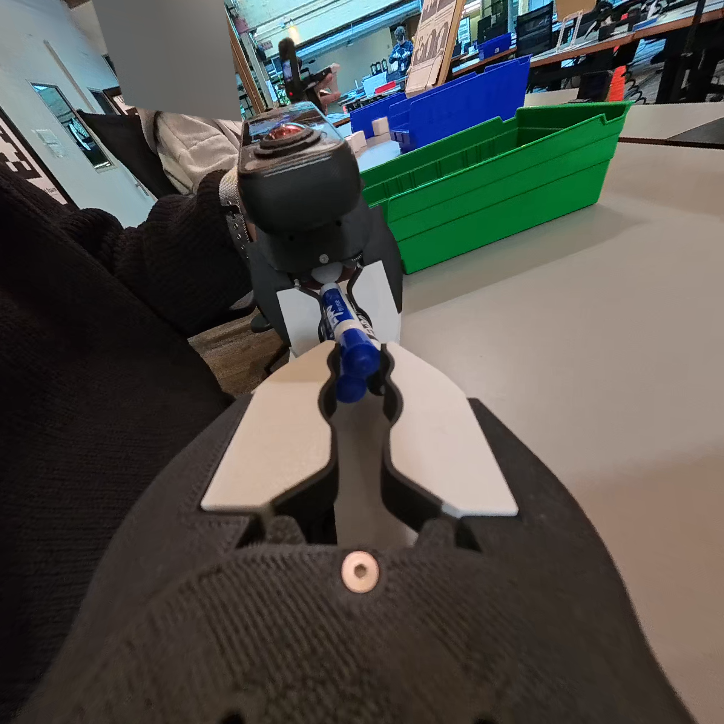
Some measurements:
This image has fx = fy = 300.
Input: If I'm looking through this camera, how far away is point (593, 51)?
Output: roughly 1.758 m
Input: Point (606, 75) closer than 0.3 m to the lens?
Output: no
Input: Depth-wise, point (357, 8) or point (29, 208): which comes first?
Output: point (29, 208)
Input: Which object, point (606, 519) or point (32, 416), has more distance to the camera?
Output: point (32, 416)
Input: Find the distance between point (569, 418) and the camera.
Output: roughly 0.203 m
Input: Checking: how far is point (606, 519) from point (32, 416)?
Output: roughly 0.336 m
